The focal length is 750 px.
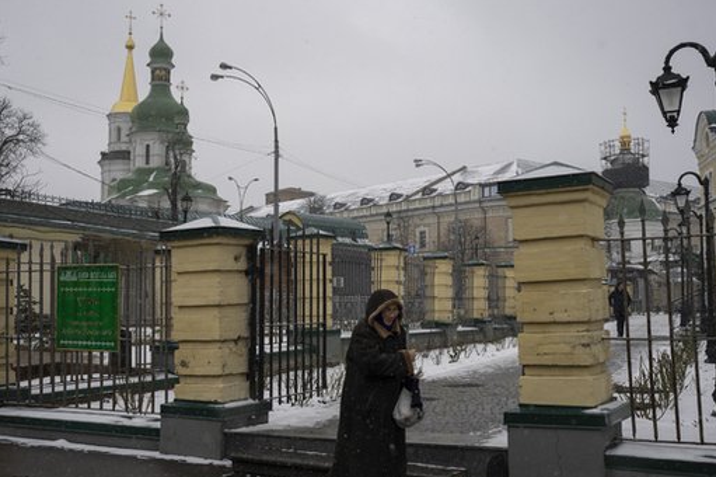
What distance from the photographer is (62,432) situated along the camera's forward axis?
30.4 ft

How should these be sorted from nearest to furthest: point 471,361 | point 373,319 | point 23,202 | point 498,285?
point 373,319, point 471,361, point 498,285, point 23,202

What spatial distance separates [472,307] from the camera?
72.6ft

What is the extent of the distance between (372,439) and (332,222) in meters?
40.9

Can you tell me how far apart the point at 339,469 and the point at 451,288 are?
49.1 feet

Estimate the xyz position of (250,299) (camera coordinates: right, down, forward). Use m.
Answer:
(-1.19, 0.68, 8.30)

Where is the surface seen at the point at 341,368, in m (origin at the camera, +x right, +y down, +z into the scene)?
(-0.31, 2.42, 13.95)

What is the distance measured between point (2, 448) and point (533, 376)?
6.48m

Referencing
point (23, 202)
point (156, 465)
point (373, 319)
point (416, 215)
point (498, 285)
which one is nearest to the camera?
point (373, 319)

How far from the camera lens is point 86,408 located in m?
9.68

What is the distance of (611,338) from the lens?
22.0ft

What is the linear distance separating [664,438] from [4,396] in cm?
843

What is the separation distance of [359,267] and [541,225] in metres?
13.1

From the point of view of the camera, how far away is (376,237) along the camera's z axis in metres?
76.4

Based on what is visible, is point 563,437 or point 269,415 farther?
point 269,415

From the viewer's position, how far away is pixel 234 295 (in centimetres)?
814

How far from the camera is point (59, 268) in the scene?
31.5ft

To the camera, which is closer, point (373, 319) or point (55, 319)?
point (373, 319)

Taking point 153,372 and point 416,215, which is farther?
point 416,215

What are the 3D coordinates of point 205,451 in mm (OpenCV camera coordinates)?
(-1630, 2269, 8014)

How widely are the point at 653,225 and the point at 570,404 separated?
58693 mm

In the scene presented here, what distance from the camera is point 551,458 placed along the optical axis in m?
6.16

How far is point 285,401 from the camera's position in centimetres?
1067
